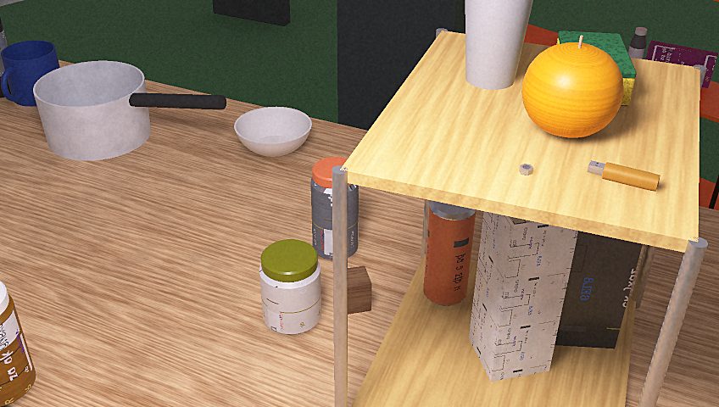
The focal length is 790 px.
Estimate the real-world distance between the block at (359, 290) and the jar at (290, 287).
Roughly 0.097m
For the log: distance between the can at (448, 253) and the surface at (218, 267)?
Roughly 0.311m
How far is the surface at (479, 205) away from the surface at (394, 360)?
Roughly 0.329m
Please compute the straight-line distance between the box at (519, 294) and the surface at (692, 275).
Roughly 0.240m
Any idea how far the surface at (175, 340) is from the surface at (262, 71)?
Roughly 2.819m
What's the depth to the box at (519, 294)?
Roughly 0.779m
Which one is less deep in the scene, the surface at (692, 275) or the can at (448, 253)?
The surface at (692, 275)
